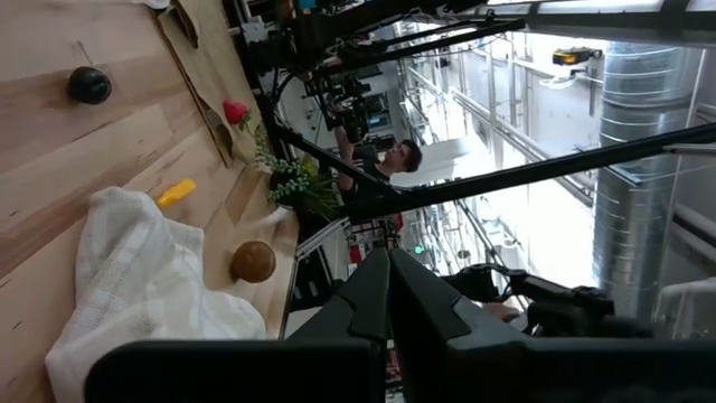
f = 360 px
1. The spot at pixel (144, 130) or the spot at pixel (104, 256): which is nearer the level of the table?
spot at pixel (144, 130)
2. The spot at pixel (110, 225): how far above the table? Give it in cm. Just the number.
2.4
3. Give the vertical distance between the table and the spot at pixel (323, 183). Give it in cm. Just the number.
9.6
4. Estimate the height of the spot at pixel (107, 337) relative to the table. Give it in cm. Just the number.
4.2
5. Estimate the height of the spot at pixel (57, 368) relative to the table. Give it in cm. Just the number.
1.6
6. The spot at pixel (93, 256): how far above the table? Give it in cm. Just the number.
1.6
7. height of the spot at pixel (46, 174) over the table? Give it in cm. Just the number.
0.0
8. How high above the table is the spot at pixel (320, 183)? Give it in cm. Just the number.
9.1
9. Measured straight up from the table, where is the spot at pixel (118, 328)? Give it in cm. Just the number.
4.8
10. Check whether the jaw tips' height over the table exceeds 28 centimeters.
No.
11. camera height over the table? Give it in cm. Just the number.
20.2
